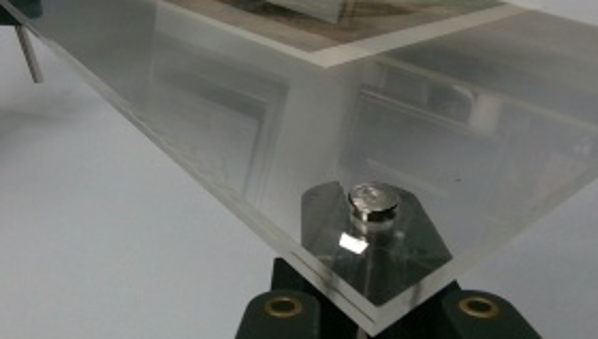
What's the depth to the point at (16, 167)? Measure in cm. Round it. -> 28
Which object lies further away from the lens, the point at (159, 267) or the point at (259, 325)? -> point at (159, 267)
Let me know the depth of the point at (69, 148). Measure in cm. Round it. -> 29
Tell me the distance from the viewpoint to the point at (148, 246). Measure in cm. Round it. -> 20
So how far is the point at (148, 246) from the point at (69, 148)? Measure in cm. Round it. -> 12
